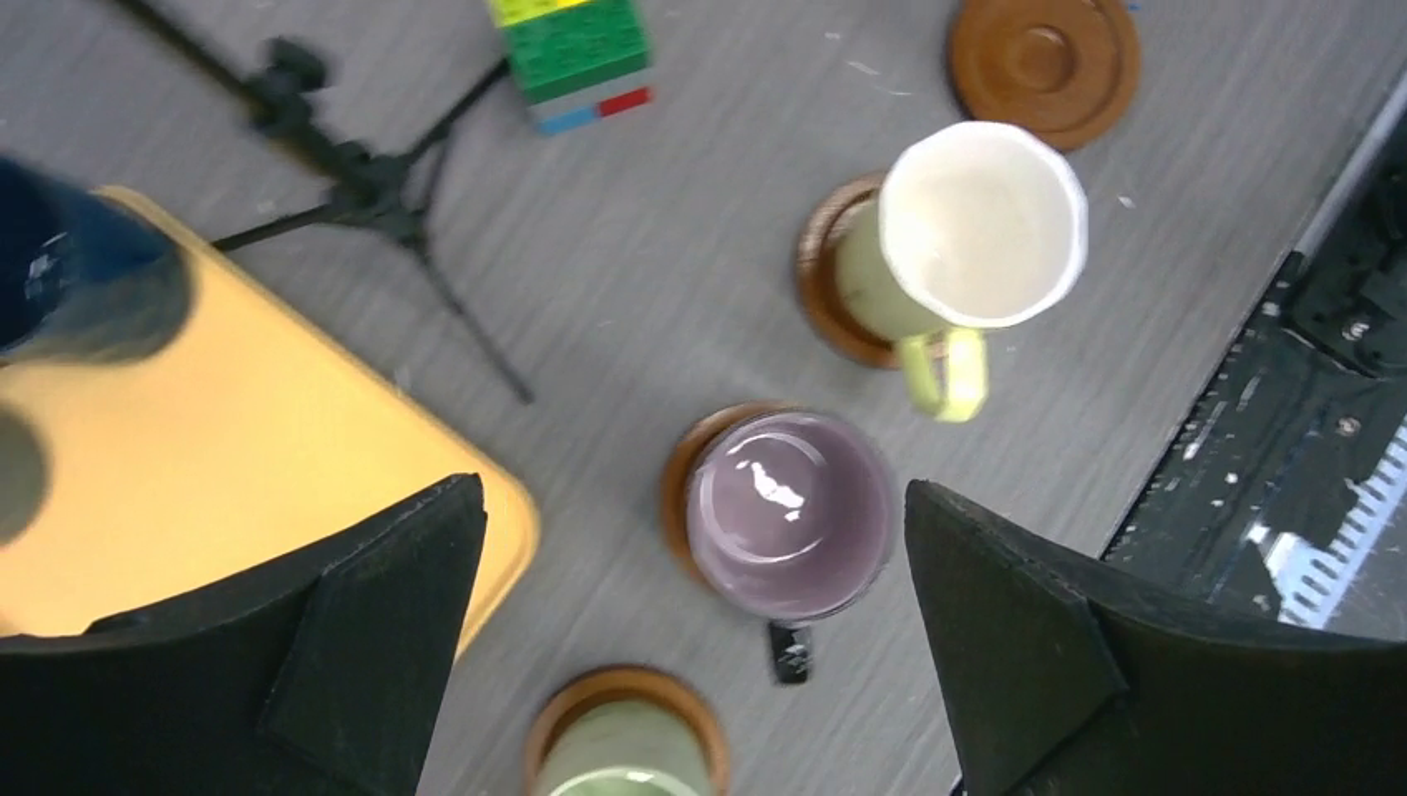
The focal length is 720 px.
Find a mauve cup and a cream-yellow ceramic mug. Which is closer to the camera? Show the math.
Mauve cup: at (793, 501), depth ≈ 38.0 cm
Cream-yellow ceramic mug: at (959, 252), depth ≈ 28.0 cm
Depths: 28.0 < 38.0
Closer to the camera: cream-yellow ceramic mug
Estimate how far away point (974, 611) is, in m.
0.11
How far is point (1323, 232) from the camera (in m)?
0.42
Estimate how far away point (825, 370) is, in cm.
39.9
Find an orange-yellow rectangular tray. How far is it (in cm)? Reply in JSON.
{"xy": [241, 443], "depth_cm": 37.8}
